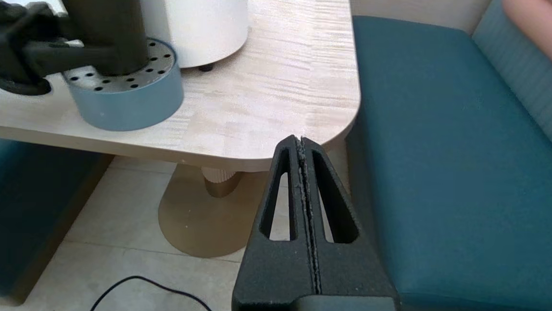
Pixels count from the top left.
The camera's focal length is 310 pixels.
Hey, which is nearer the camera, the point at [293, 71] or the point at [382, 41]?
the point at [293, 71]

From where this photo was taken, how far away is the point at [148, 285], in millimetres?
868 millimetres

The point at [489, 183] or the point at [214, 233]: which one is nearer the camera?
the point at [489, 183]

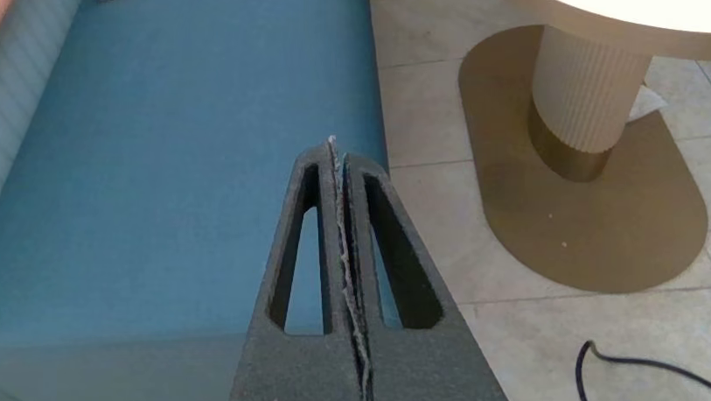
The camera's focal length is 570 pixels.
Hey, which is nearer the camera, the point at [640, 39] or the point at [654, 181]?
the point at [640, 39]

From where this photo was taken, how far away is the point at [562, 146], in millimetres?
1123 millimetres

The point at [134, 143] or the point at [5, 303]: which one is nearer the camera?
the point at [5, 303]

